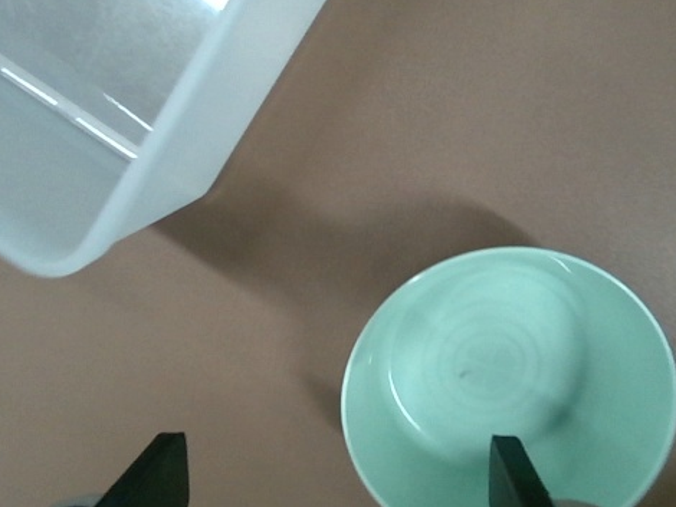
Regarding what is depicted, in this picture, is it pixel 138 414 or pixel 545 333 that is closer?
pixel 545 333

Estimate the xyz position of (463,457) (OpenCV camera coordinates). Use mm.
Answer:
(57, 92, 247)

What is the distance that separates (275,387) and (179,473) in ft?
0.34

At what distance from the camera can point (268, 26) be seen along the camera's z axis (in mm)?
166

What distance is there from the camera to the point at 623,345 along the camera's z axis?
8.25 inches

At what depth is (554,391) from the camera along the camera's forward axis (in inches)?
9.39

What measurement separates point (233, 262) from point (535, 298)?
0.427 ft

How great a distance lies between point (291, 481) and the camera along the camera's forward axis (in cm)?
26.1

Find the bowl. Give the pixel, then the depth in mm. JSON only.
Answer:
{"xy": [512, 371], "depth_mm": 239}

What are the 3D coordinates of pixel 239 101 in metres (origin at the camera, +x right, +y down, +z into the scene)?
(-0.033, -0.052, 0.192)

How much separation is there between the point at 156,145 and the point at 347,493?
0.626 feet

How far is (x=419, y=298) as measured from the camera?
23.6cm

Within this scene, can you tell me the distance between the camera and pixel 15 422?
27.1cm

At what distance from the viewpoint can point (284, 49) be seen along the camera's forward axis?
20.6 cm

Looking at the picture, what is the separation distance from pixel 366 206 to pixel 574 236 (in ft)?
0.29

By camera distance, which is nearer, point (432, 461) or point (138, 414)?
point (432, 461)

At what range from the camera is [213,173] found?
22.6 cm

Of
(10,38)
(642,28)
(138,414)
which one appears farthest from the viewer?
(138,414)
